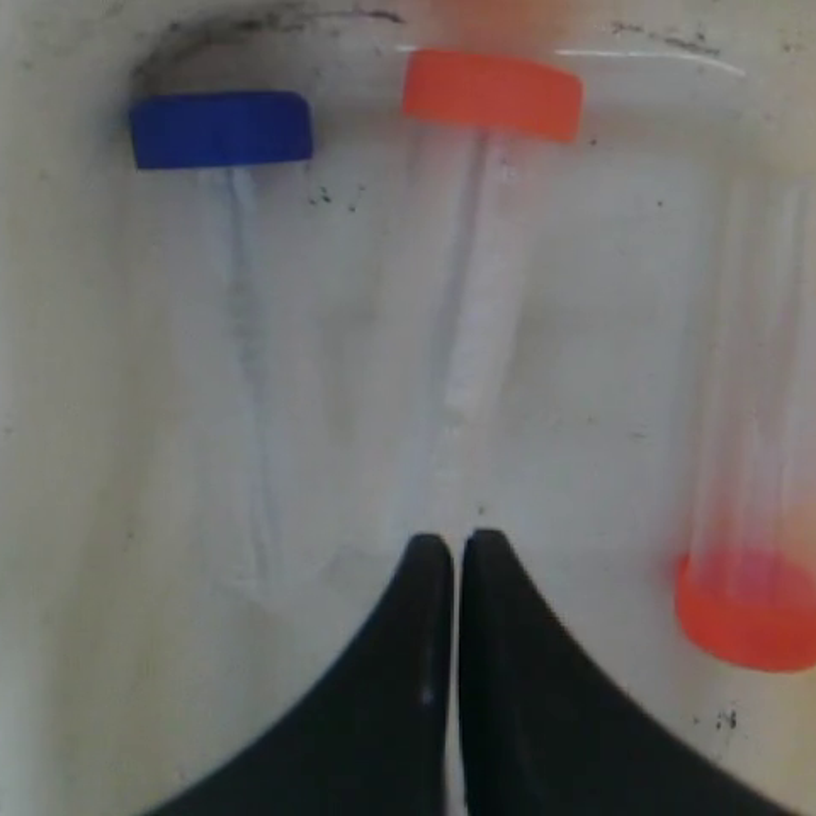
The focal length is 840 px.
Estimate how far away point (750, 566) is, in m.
0.194
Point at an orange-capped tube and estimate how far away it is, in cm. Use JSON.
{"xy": [495, 118], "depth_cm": 15.9}
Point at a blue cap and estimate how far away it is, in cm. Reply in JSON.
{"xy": [235, 128], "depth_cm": 15.6}
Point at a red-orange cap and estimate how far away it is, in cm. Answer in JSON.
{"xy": [776, 633], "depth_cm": 18.1}
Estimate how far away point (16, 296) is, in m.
0.144
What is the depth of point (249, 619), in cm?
21.0
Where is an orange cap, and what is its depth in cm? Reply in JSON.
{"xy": [526, 97], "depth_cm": 15.8}
